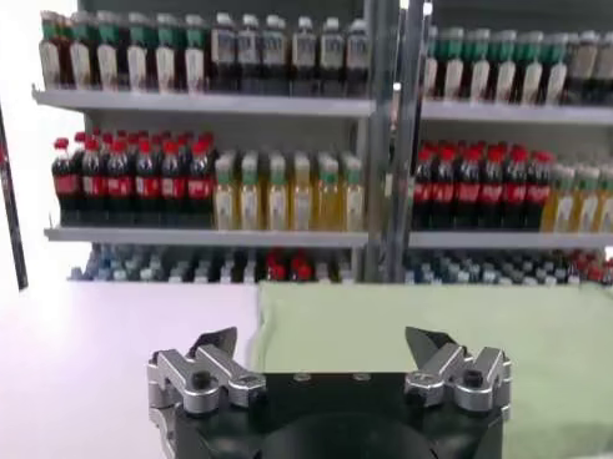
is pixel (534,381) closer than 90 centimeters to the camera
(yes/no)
yes
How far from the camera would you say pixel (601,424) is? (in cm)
34.8 centimeters
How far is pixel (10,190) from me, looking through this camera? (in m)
0.985 meters
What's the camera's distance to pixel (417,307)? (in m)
0.575 meters
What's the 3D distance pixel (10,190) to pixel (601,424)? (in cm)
119.2 centimeters
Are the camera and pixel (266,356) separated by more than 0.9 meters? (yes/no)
no
